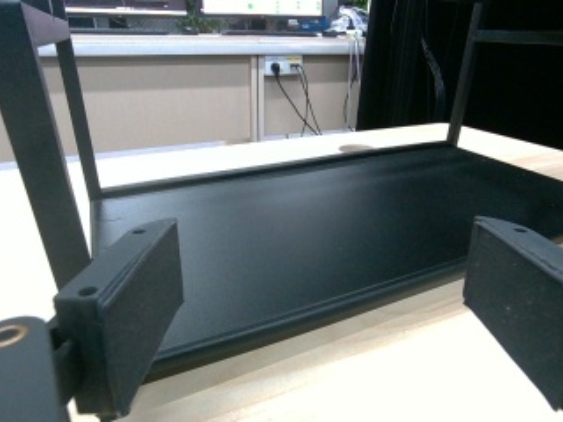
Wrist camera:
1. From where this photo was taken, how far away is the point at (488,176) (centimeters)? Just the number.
36.3
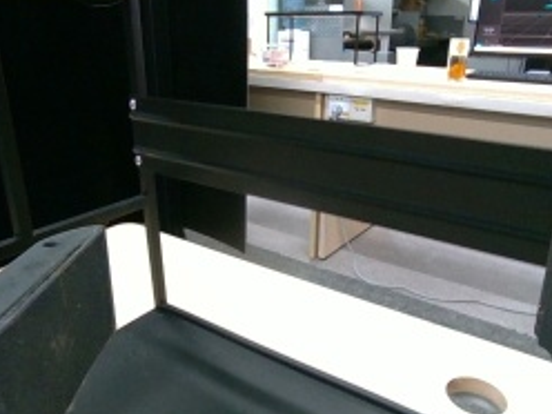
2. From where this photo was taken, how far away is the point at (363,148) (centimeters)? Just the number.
25.7
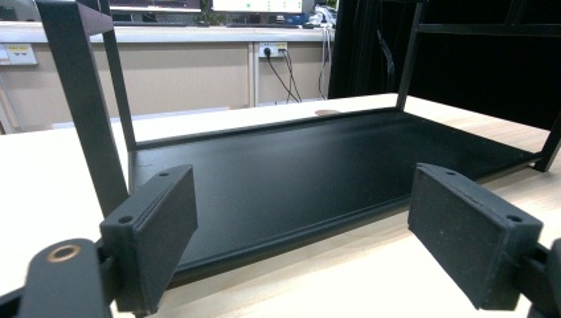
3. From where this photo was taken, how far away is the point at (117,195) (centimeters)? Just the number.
11.9
